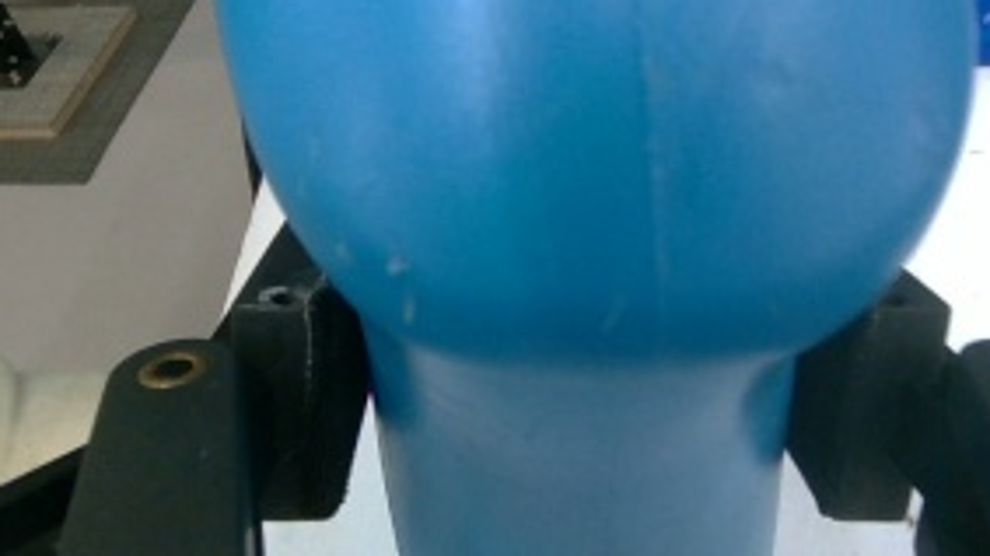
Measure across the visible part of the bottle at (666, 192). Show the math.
True size: about 4.9 cm
Edge pixels: (278, 192), (942, 192)
Apparent size = 942 - 278 = 664 px
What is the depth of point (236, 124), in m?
1.405
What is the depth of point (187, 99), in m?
1.467
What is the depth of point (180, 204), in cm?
126.1
